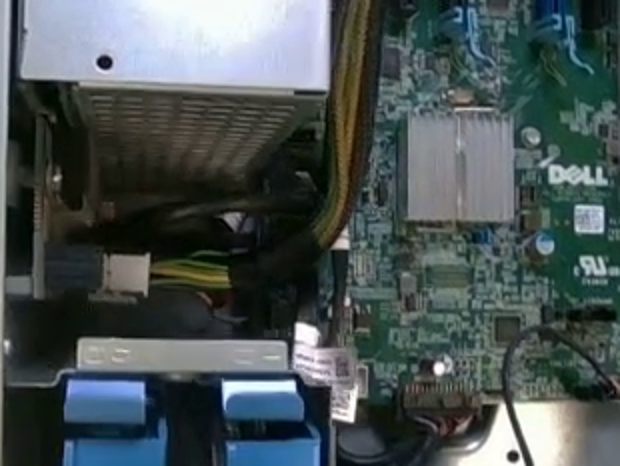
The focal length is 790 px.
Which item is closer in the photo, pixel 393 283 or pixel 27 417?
pixel 27 417

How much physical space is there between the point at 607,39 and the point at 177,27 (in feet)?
0.79

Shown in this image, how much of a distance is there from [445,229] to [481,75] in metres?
0.06

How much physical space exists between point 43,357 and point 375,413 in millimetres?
171

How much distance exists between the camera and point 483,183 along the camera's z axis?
31.6 centimetres

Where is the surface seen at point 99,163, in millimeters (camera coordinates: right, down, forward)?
(-60, -20, 219)

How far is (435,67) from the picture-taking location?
0.32 metres

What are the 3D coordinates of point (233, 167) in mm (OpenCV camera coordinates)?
(-25, -21, 248)

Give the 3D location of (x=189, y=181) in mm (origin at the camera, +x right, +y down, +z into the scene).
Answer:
(-42, -18, 273)

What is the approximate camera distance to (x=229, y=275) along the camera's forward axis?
0.760ft

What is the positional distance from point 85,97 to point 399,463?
0.638ft

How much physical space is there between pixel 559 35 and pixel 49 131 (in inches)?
8.78

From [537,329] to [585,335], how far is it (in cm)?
2.3

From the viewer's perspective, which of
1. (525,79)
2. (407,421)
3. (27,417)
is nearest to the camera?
(27,417)

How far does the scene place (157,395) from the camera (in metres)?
0.17

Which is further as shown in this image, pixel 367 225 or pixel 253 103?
pixel 367 225

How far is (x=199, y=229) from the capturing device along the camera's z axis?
0.29 meters

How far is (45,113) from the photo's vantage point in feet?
0.56

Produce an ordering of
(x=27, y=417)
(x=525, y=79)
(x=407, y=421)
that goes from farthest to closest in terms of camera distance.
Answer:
(x=525, y=79), (x=407, y=421), (x=27, y=417)

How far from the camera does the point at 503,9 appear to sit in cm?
33.2

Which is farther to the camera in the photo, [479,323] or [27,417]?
[479,323]

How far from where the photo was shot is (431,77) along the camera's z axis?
323 mm

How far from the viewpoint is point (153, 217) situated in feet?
0.72
